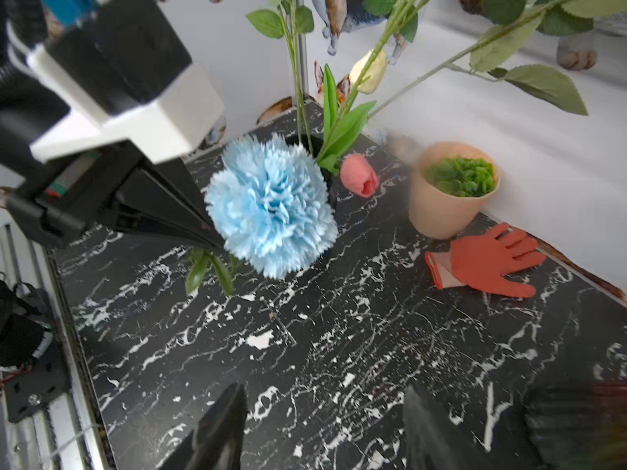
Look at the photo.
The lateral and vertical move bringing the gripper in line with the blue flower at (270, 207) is 26mm left and 46mm up.
